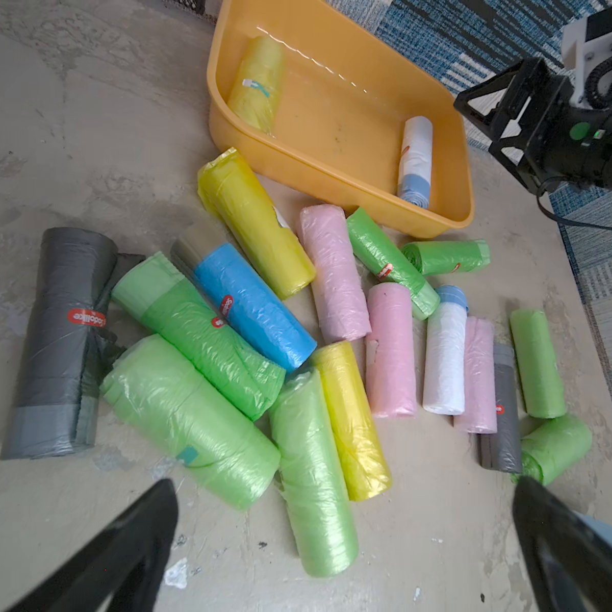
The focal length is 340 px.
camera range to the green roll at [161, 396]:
0.232 m
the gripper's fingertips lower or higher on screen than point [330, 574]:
higher
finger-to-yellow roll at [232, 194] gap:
0.280 m
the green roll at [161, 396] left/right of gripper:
left
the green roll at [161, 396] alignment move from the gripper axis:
0.126 m left, then 0.073 m down
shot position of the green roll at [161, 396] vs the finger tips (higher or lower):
higher
